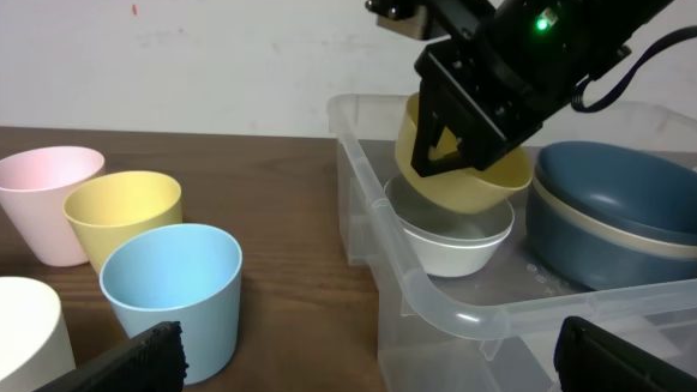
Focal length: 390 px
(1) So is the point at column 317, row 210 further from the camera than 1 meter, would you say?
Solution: Nope.
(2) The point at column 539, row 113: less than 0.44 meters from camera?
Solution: Yep.
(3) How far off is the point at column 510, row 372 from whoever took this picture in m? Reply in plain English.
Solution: About 0.182 meters from the camera.
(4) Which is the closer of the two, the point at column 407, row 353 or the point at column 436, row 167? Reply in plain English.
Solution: The point at column 407, row 353 is nearer.
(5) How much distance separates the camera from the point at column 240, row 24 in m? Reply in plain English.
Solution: That's 0.523 meters.
